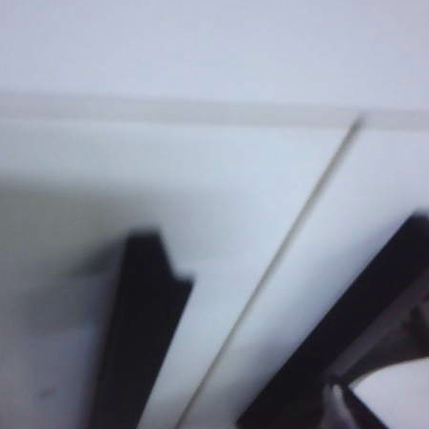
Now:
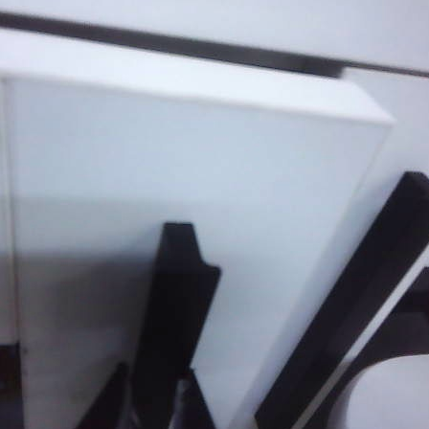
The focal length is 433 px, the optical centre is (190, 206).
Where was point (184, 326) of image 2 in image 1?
moved
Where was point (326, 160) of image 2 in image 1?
out of view
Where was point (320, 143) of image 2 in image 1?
out of view
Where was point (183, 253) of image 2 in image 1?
moved
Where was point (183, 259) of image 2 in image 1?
moved
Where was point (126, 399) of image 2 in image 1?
on the gripper
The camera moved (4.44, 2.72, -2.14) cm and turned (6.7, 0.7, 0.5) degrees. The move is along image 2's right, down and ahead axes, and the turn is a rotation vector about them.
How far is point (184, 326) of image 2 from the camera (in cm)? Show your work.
Same point in image 1: it moved, so can't triangulate
Depth by eye ≈ 8.0 cm
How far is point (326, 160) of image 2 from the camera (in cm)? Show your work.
Same point in image 1: out of view, so can't triangulate
Depth by eye ≈ 7.8 cm
